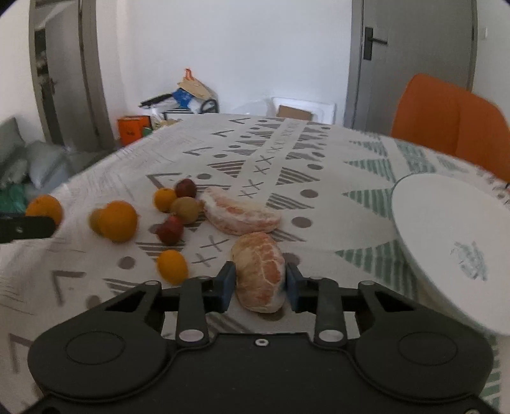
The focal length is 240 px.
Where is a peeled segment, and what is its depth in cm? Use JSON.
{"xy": [238, 217], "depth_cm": 19.9}
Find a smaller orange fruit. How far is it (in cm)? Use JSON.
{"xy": [172, 266], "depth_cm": 15.8}
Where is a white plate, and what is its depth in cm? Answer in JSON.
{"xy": [452, 229], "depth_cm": 19.4}
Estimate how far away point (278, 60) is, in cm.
143.7
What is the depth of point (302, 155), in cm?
31.8
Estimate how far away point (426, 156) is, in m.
0.350
